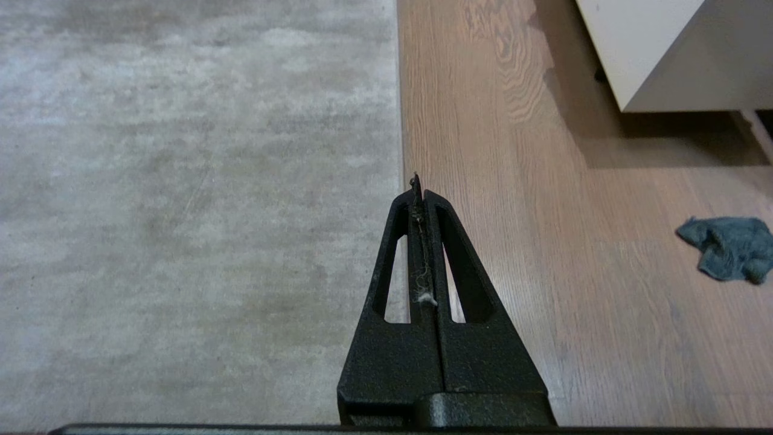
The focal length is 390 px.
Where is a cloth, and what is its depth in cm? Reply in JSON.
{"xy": [728, 257], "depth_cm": 75.1}
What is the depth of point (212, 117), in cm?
95.4
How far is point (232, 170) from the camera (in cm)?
88.4
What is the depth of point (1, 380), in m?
0.690
